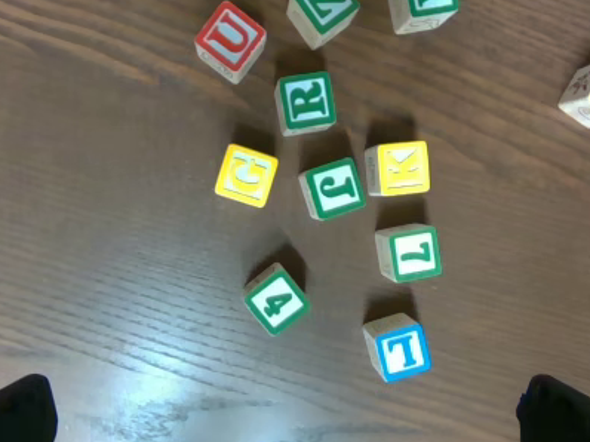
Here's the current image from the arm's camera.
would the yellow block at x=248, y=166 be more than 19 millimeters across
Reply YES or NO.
YES

